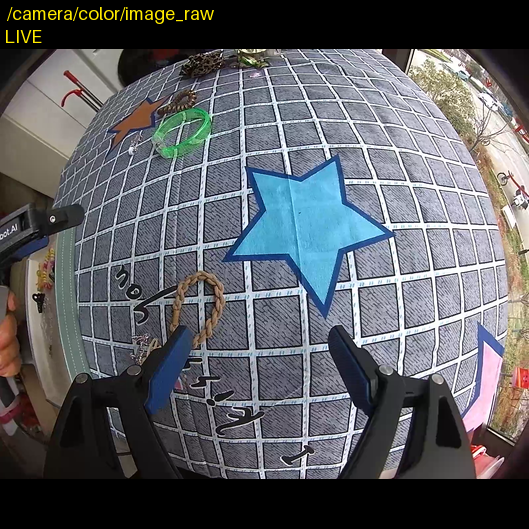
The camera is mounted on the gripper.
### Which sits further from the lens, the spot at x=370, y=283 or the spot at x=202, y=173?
The spot at x=202, y=173

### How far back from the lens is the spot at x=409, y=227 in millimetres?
136 mm

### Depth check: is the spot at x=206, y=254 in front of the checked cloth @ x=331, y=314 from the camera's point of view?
No

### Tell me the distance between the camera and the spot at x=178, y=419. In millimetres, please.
146 mm

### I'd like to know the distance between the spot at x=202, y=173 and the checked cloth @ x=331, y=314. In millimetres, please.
170 mm

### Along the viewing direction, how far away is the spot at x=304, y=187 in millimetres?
157 mm

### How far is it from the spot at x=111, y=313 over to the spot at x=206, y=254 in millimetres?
130 mm

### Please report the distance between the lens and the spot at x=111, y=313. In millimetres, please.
175 mm

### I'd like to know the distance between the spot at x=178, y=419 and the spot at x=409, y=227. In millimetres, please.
273 mm

